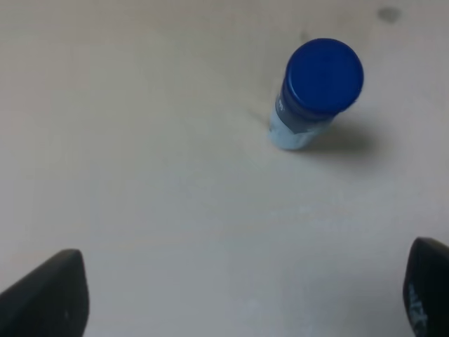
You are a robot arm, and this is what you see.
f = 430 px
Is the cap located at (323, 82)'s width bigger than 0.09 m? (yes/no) no
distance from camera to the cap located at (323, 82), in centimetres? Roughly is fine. 28
